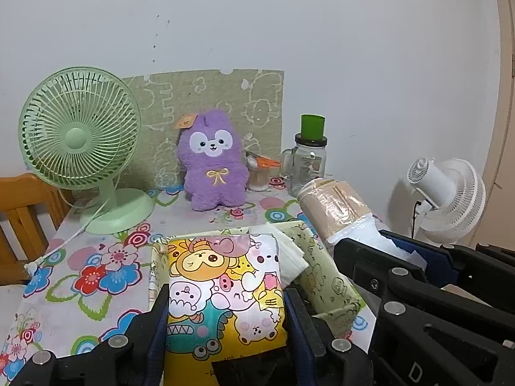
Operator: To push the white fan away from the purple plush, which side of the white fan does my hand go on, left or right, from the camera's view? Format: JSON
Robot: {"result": "left"}
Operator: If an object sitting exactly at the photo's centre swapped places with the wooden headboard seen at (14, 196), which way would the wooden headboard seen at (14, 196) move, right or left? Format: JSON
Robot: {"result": "right"}
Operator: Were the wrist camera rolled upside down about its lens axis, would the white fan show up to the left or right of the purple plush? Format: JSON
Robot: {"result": "left"}
